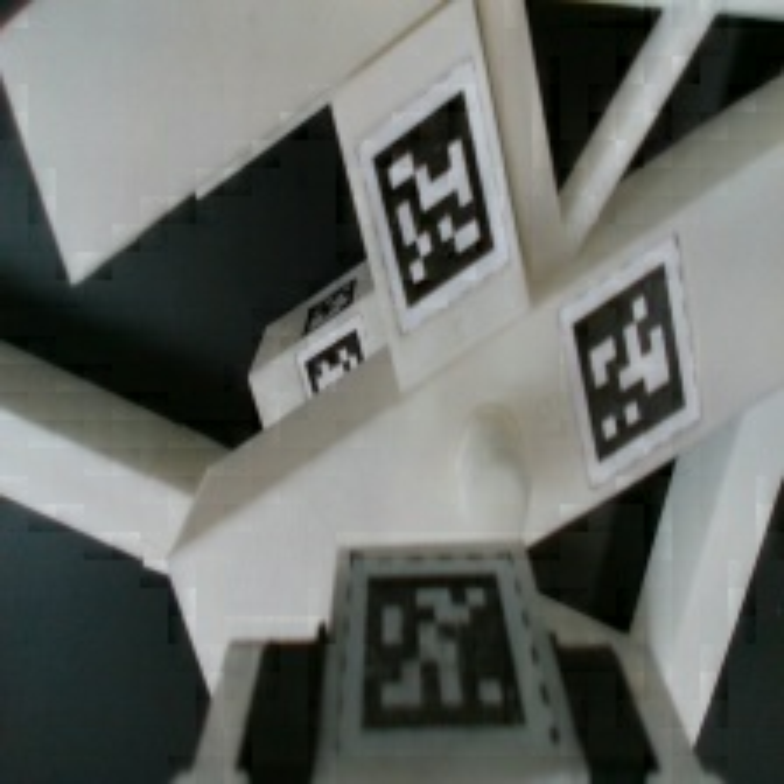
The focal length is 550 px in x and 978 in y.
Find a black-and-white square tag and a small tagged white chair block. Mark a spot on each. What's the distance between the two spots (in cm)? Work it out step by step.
Black-and-white square tag: at (628, 341), depth ≈ 11.7 cm
Small tagged white chair block: at (306, 351), depth ≈ 18.4 cm
Gap across the image ≈ 7.9 cm
Depth gap = 18.4 - 11.7 = 6.7 cm
Straight-line distance = sqrt(gap across the image^2 + depth gap^2) = sqrt(7.9^2 + 6.7^2) = 10.4 cm
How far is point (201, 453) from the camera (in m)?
0.21
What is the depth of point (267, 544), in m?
0.12
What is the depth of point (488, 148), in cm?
11.1
